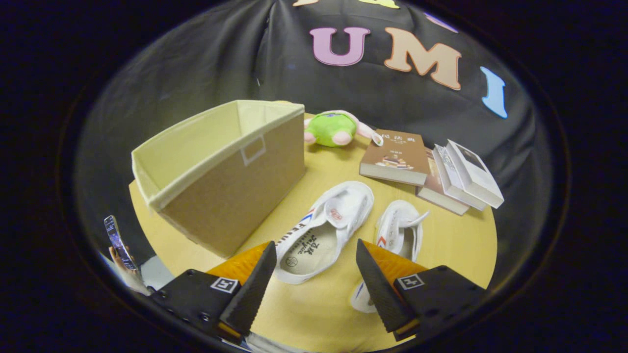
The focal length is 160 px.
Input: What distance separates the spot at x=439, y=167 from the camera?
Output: about 37.6 centimeters
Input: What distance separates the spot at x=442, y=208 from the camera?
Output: about 31.8 centimeters
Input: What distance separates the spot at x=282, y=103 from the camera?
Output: about 24.6 centimeters
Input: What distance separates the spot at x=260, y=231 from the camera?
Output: about 24.9 centimeters
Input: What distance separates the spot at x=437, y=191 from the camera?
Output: about 30.7 centimeters
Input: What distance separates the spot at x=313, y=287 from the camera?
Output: about 18.8 centimeters
